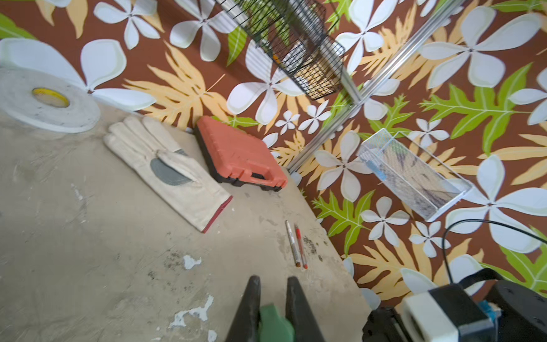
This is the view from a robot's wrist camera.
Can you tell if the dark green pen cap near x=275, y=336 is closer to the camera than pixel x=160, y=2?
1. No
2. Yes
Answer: 2
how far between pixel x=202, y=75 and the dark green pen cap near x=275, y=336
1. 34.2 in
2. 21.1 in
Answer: 2
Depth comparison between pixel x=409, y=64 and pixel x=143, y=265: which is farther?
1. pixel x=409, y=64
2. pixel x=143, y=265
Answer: 1
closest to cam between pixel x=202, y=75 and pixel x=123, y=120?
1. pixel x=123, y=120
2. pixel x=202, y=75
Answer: 1
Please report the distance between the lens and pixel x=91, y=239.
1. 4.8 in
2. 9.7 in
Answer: 2
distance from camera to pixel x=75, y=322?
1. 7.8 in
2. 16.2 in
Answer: 1
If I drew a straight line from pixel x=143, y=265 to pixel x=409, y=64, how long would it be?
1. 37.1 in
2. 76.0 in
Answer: 1
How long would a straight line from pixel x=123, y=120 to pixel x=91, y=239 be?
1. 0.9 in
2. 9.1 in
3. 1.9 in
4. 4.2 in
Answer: 2
